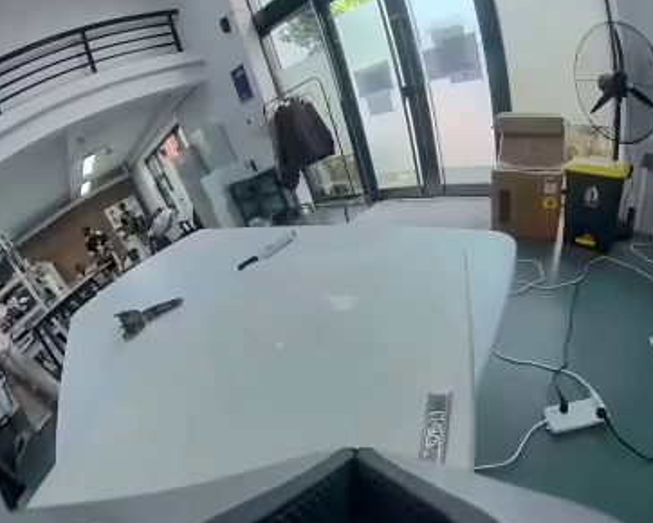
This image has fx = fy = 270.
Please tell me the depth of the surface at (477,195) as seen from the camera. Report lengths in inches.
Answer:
98.6 in
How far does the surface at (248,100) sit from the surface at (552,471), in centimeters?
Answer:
422.0 cm
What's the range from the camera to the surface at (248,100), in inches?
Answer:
131.6 in
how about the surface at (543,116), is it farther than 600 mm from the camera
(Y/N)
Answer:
Y
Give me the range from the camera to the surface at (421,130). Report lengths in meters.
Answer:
2.566 m
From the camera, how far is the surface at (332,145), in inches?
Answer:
124.1 in
